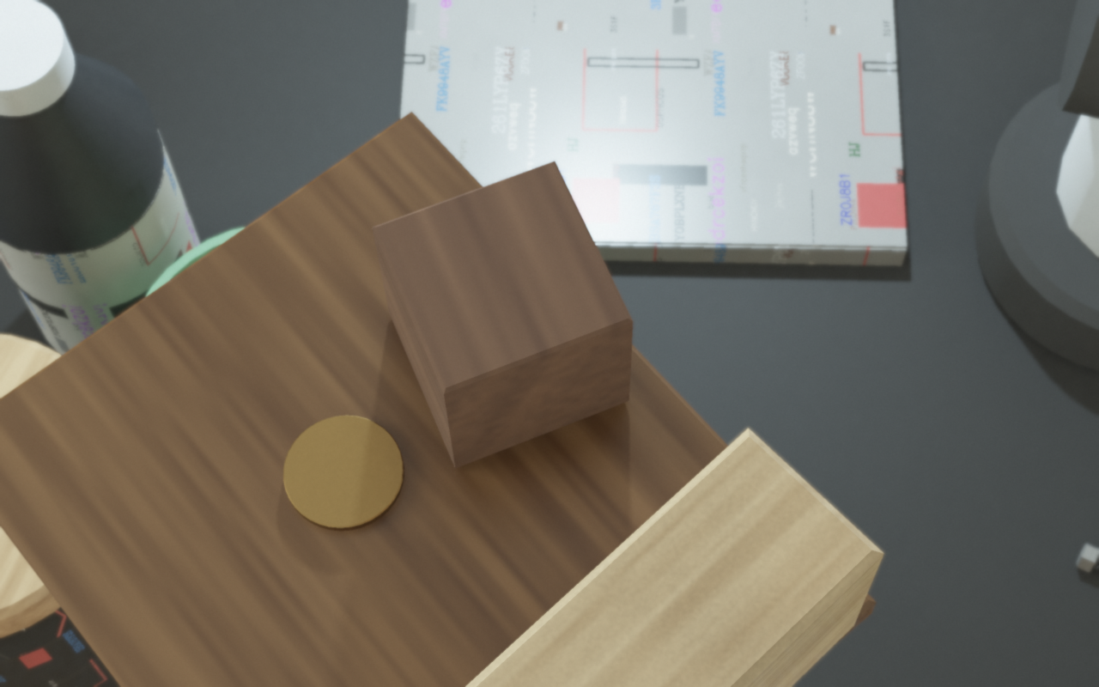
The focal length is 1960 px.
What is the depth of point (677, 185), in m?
0.683
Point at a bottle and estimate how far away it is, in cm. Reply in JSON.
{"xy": [80, 181], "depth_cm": 55.7}
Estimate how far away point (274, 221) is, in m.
0.351
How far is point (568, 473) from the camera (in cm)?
32.9
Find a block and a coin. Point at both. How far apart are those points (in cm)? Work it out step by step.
Block: pixel (506, 313), depth ≈ 30.7 cm
Coin: pixel (343, 472), depth ≈ 32.7 cm
Difference across the image ≈ 3.8 cm
Depth difference = 32.7 − 30.7 = 2.0 cm
Total distance = √(difference across the image² + depth difference²) = √(3.8² + 2.0²) = 4.3 cm
